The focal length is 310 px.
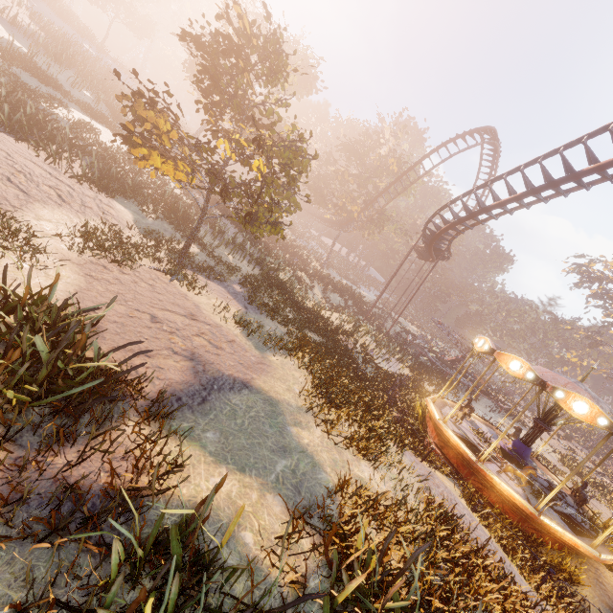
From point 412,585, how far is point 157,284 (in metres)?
9.19

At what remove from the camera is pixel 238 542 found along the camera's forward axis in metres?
3.95

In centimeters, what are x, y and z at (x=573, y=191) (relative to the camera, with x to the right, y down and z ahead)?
(1249, -540, 1435)

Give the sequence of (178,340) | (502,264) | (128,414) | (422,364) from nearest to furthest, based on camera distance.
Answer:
(128,414) < (178,340) < (422,364) < (502,264)

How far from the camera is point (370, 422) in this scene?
878 centimetres

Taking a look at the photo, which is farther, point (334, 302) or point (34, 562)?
point (334, 302)

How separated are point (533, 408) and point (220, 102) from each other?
54222 millimetres

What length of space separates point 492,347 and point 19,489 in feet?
44.2

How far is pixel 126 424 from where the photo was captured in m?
4.40

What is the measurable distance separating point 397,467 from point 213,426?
5.02 metres

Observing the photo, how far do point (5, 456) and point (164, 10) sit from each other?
77.6 m

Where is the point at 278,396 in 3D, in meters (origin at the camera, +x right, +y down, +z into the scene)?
(-0.70, 2.22, 7.59)

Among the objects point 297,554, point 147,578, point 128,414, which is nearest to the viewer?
point 147,578

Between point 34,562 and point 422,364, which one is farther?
point 422,364

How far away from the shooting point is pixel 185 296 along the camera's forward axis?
9820mm

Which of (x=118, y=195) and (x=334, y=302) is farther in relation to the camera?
(x=334, y=302)

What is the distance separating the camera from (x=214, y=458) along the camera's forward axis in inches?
193

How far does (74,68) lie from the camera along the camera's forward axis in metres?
25.2

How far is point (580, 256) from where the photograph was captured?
4650cm

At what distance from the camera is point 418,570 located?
4.27 metres

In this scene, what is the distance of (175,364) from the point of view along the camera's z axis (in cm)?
648

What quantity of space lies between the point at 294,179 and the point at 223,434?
20.6ft

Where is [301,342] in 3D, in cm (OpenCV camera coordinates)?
(-19, 130, 1109)
